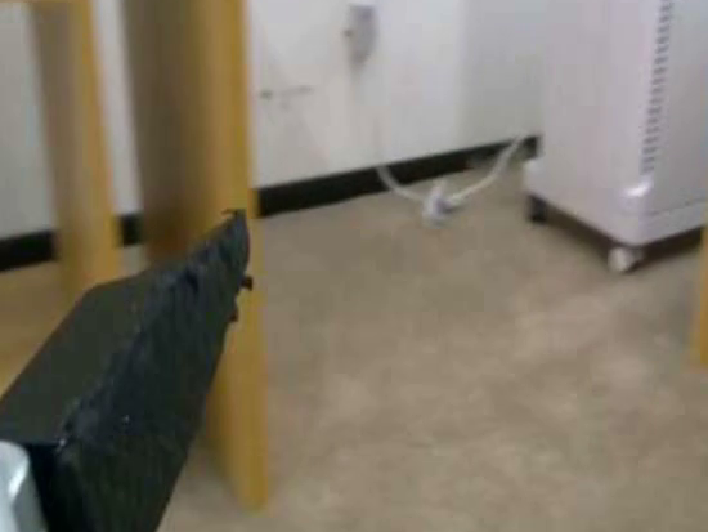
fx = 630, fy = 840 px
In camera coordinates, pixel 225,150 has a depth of 1.9 ft.
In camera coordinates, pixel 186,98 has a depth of 2.1 ft.
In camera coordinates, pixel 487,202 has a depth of 4.8 ft.
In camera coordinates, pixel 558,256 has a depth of 4.0 ft.
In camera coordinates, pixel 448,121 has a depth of 5.3 ft.
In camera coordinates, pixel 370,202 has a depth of 4.8 ft.
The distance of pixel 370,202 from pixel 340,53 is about 0.9 ft.
